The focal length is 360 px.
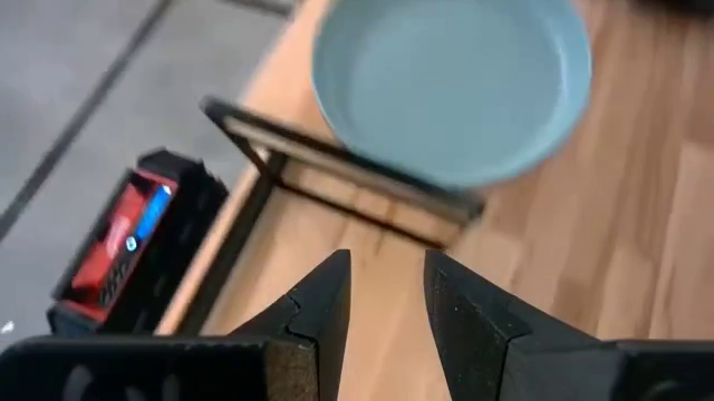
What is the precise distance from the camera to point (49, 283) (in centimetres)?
128.5

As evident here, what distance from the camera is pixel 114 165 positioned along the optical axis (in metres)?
1.423

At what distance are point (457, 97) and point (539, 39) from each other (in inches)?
2.89

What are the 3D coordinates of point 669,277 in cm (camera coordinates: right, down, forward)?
(30.9, 7.4, 35.5)

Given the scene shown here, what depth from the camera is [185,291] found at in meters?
0.376

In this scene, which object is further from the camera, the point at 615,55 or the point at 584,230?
the point at 615,55

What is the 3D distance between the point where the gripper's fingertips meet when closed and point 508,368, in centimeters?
5.3

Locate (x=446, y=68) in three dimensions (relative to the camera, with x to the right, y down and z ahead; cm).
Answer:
(6.8, -10.6, 28.2)

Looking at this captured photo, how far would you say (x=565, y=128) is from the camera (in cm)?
23.2

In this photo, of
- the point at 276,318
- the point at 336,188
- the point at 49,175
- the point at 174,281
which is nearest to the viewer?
the point at 276,318

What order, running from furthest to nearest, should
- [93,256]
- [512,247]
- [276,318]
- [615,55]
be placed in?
1. [93,256]
2. [615,55]
3. [512,247]
4. [276,318]

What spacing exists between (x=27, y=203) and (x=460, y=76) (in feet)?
5.825

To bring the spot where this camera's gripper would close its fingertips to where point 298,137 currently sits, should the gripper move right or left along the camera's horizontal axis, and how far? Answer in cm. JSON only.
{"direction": "left", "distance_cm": 5.0}

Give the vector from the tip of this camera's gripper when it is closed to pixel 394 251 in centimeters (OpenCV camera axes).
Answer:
(2.7, 3.2, 27.6)

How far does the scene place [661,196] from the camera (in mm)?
383

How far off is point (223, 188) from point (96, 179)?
0.665 metres

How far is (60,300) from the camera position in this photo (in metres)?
0.811

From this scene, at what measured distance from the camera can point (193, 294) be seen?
1.222 feet

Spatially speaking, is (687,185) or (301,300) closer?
(301,300)

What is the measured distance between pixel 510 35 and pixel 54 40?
2.158 metres

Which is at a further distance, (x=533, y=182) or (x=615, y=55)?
(x=615, y=55)

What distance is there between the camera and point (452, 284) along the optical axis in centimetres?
8.1

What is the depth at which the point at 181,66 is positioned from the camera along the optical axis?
1.557 m

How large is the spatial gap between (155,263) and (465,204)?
0.940 m

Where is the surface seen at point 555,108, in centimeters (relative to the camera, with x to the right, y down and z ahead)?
(13.4, -6.5, 24.5)

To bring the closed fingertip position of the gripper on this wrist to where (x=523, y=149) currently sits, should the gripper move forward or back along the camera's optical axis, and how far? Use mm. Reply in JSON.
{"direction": "forward", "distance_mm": 130}

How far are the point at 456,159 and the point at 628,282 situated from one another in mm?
252
